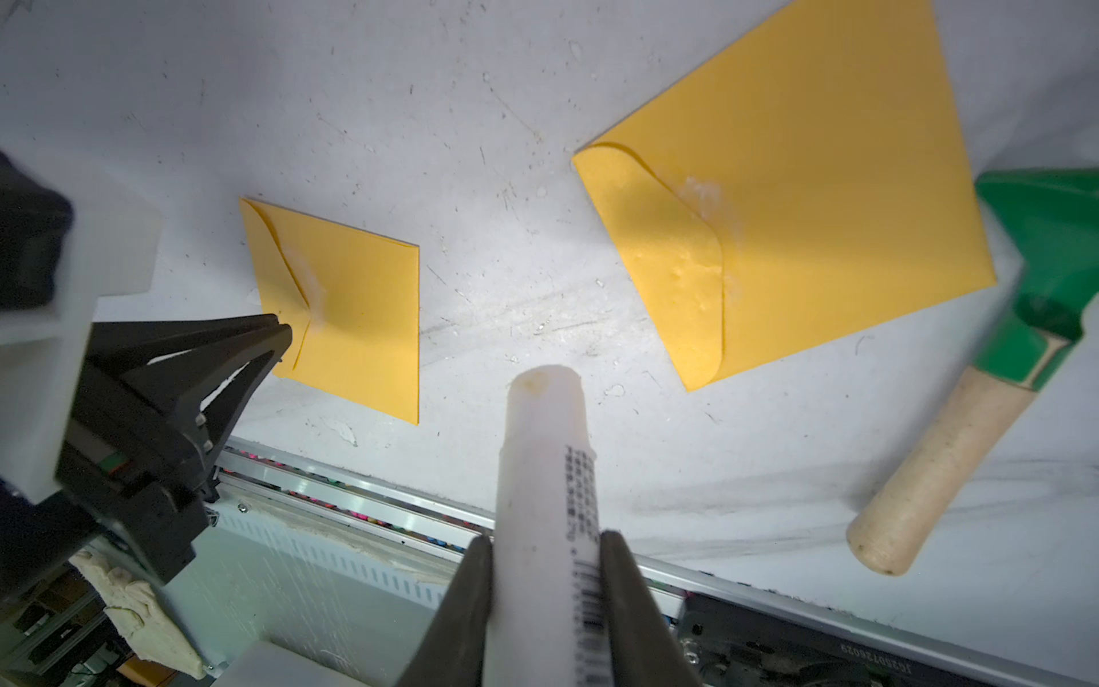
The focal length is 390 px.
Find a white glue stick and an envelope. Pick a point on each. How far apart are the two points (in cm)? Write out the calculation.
White glue stick: at (547, 645), depth ≈ 6.4 cm
Envelope: at (780, 189), depth ≈ 13.9 cm
Offset across the image ≈ 12.9 cm
Depth offset = 13.9 - 6.4 = 7.5 cm
Distance = √(offset across the image² + depth offset²) = √(12.9² + 7.5²) = 14.9 cm
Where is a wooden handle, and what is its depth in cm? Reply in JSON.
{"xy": [890, 528], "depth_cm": 15.7}
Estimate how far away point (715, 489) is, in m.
0.203
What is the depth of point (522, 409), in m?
0.099
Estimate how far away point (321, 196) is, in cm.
19.7
